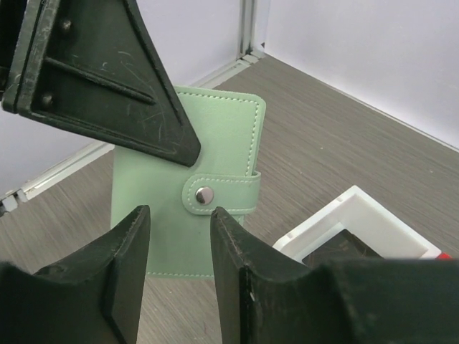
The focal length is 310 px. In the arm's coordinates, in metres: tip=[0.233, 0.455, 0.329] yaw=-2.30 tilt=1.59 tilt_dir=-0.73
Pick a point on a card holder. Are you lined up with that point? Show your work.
Card holder: pixel (182, 191)
Where the gripper would land if lowered straight down: (181, 231)
Gap right in the picture: about 0.002 m
Gap up in the picture: about 0.013 m
Picture right, in the arm's axes = (cos(yaw), sin(yaw)) = (cos(-2.30), sin(-2.30)) = (-0.666, -0.746)
Picture up, in the arm's axes = (-sin(yaw), cos(yaw)) = (0.746, -0.666)
Move = gap right * picture right + gap up * picture up = 0.002 * (-0.666, -0.746) + 0.013 * (0.746, -0.666) = (0.008, -0.010) m
Target = tip + move = (0.233, 0.455) + (0.008, -0.010) = (0.241, 0.445) m
Length of the move = sqrt(0.008^2 + (-0.010)^2) = 0.013 m
Lined up (within 0.02 m)? 0.013 < 0.02, so yes
